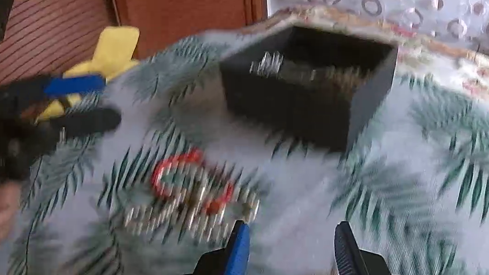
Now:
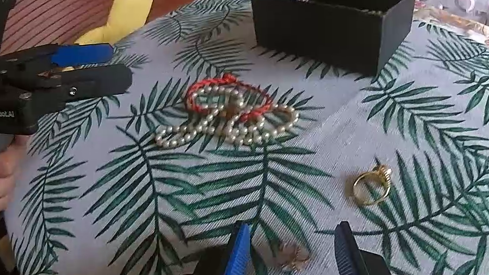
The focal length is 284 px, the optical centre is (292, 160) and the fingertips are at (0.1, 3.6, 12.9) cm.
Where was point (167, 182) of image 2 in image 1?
[133, 270]
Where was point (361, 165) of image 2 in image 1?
[315, 266]
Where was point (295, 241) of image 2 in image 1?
out of view
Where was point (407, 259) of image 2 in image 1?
out of view
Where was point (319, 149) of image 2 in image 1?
[276, 246]
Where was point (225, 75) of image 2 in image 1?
[192, 150]
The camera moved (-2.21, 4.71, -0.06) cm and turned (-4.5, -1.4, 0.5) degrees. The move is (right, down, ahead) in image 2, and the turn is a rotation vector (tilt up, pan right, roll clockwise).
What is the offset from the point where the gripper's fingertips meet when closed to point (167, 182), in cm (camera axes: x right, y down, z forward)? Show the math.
In image 1: (133, 270)
Lens distortion: too large to triangulate
Depth by eye ≈ 16.3 cm
Right of the camera ≈ -7.7 cm
Down from the camera ≈ 1.4 cm
From the fingertips = (right, down, depth) − fingertips = (-7.7, 1.4, 16.3) − (0.1, 3.6, 12.9) = (-7.8, -2.2, 3.4) cm
Between the fingers? no
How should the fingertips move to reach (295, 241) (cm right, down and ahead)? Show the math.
In image 1: out of view, so can't triangulate
Depth by eye ≈ 13.5 cm
Right of the camera ≈ 0.2 cm
Down from the camera ≈ 4.0 cm
From the fingertips = (right, down, depth) − fingertips = (0.2, 4.0, 13.5) − (0.1, 3.6, 12.9) = (0.1, 0.4, 0.6) cm
Between the fingers? yes
